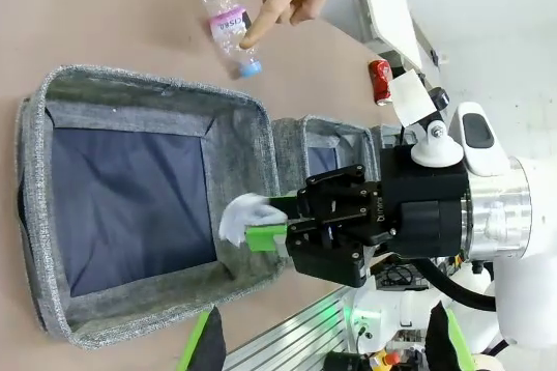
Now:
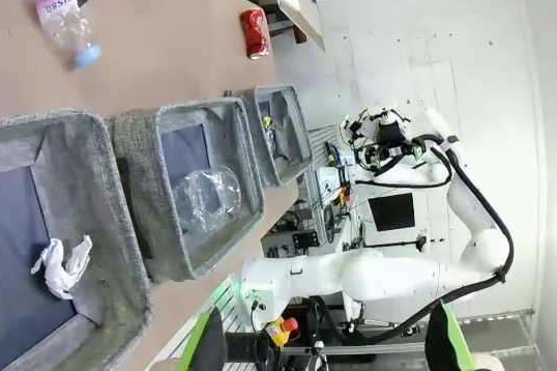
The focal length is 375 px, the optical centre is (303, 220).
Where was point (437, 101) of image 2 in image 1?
hidden
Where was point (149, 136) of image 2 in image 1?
[297, 135]
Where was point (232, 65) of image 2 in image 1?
[361, 106]
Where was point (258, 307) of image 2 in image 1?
[364, 334]
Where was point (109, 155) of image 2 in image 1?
[268, 136]
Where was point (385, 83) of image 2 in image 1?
[504, 149]
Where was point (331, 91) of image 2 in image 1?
hidden
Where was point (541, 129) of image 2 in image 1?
out of view
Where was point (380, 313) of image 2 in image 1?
out of view
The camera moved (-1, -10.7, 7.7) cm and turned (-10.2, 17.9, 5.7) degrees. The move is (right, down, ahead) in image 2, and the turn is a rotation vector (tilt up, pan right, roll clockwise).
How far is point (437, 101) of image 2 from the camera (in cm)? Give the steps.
In image 1: hidden, so can't triangulate
Estimated depth: about 320.4 cm
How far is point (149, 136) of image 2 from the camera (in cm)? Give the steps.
In image 1: (297, 135)
Lens distortion: too large to triangulate
Estimated depth: about 38.6 cm
